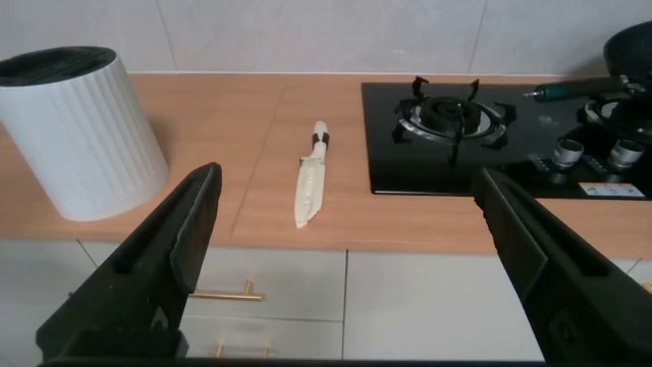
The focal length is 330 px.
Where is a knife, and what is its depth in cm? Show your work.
Pixel: (309, 199)
Edges: (299, 173), (324, 176)
Apparent size = sqrt((324 - 299)^2 + (176 - 173)^2) = 25 px
Physical size ≈ 3.7 cm
Distance = focal length * physical size / apparent size = 330 * 3.7 / 25 = 48.8 cm
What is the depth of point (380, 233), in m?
0.411
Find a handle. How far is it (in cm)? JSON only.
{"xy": [231, 296], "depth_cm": 49.5}
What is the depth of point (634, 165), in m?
0.515
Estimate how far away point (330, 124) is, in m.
0.610
